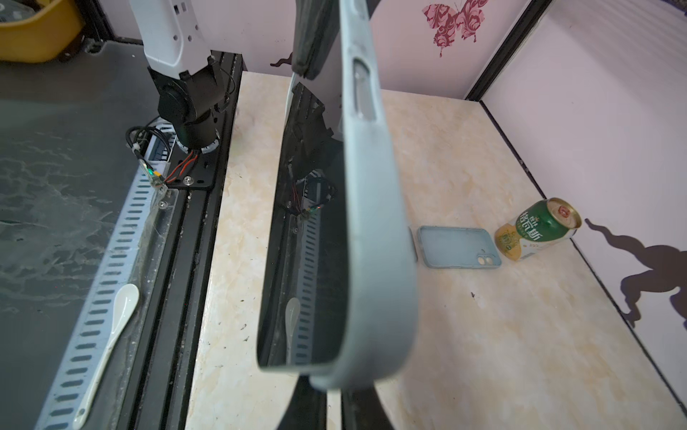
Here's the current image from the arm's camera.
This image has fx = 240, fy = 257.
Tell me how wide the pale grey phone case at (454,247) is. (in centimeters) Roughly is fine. The physical width of the pale grey phone case at (454,247) comes out to 8 cm.
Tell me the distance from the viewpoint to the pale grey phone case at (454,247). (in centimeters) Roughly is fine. In camera coordinates, the pale grey phone case at (454,247) has a depth of 44 cm.
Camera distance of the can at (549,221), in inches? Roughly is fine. The distance from the camera to the can at (549,221) is 15 in.
